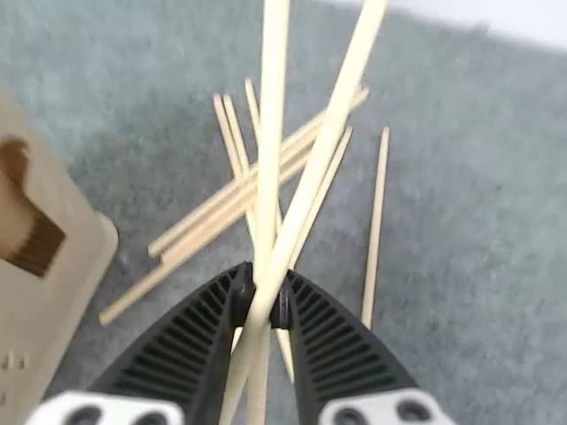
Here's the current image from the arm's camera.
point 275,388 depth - 0.232 meters.
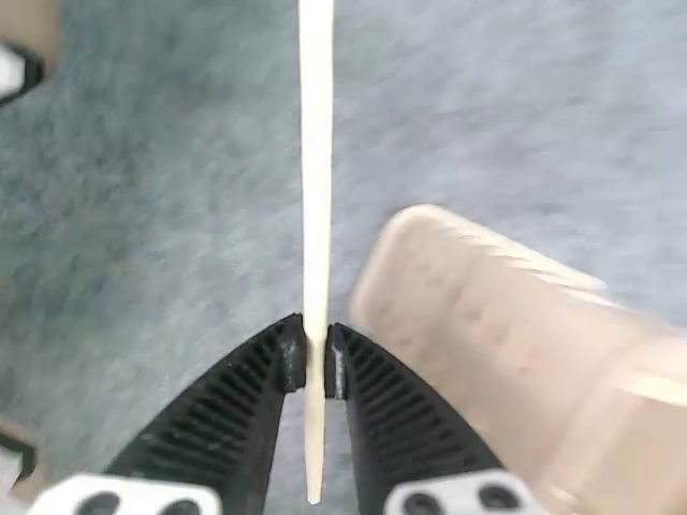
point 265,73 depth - 0.235 meters.
